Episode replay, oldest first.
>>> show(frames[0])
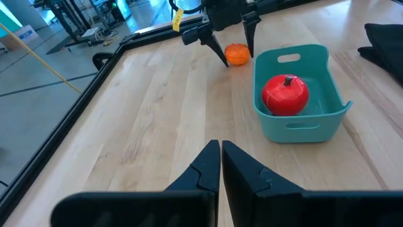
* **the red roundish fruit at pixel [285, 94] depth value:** 25.0 cm
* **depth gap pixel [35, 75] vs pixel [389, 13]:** 268.3 cm
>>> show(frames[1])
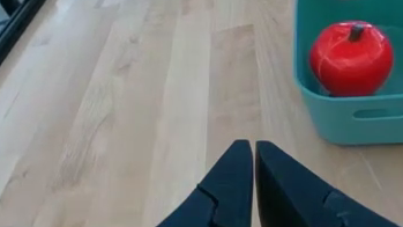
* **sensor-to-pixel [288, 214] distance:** 7.4 cm
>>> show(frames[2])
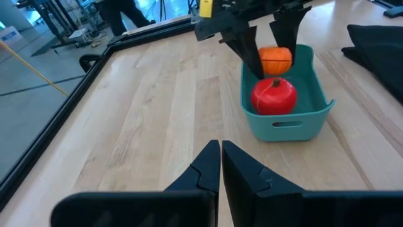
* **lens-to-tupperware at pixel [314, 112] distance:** 21.1 cm
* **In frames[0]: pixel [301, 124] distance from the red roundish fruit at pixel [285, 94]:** 4.4 cm
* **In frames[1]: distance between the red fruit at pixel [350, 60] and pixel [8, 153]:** 31.9 cm
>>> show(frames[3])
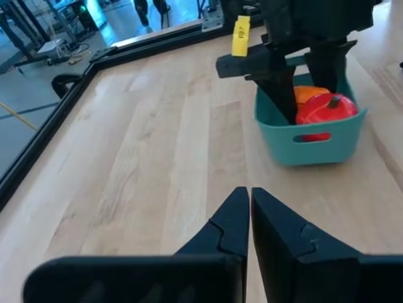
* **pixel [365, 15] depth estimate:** 20.8 cm
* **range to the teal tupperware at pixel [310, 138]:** 24.1 cm
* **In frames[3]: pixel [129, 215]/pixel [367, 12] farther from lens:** pixel [129, 215]
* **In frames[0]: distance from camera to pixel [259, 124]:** 29.3 cm
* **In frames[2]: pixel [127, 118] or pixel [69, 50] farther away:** pixel [69, 50]
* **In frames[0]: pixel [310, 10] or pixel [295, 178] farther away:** pixel [310, 10]
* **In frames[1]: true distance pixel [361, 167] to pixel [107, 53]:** 31.1 cm
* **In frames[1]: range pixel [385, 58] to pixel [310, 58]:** 5.1 cm
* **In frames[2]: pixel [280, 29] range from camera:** 27.9 cm
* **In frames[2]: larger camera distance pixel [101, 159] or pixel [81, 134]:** pixel [81, 134]
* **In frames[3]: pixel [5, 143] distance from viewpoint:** 232.4 cm
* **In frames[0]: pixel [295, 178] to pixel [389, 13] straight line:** 42.4 cm
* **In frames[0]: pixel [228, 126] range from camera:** 30.7 cm
